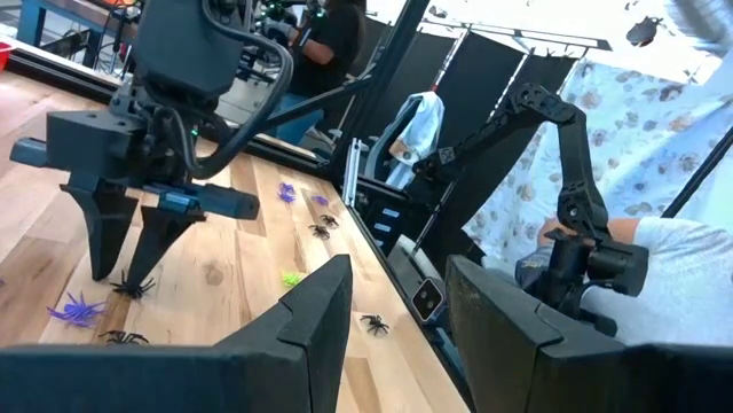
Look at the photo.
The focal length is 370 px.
The purple spider at (80,313) would vanish from the frame earliest under a pan in which direction, right or left?
right
Suppose the image were accidentally flipped horizontally. Would the black spider at (378,326) then show up to the right or left of the purple spider at (80,313)?
left
Suppose a lens blur is added that grows stronger with distance from the camera. Which of the purple spider at (80,313) or the black spider at (378,326) would be more blurred?
the black spider
